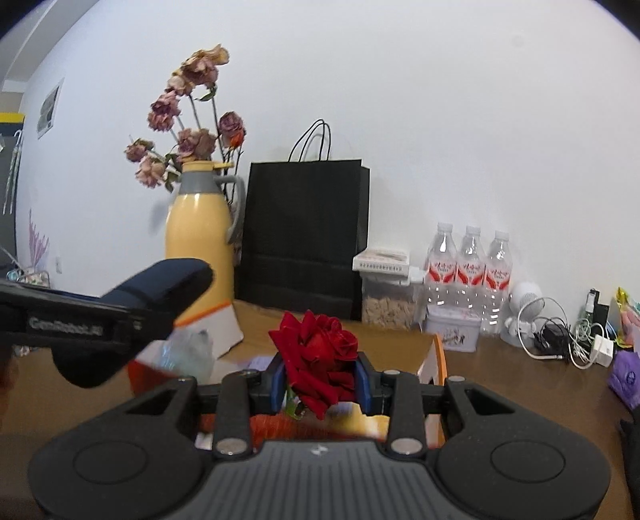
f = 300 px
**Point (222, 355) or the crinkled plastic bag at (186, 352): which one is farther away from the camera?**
Farther: point (222, 355)

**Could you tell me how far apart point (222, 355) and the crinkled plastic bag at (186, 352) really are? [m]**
I'd say 0.176 m.

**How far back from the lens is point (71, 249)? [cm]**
Somewhere near 106.3 cm.

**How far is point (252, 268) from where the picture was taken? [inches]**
Estimated at 24.8 in.

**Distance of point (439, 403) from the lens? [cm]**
8.8 cm.

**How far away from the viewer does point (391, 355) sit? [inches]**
Its depth is about 16.1 in.

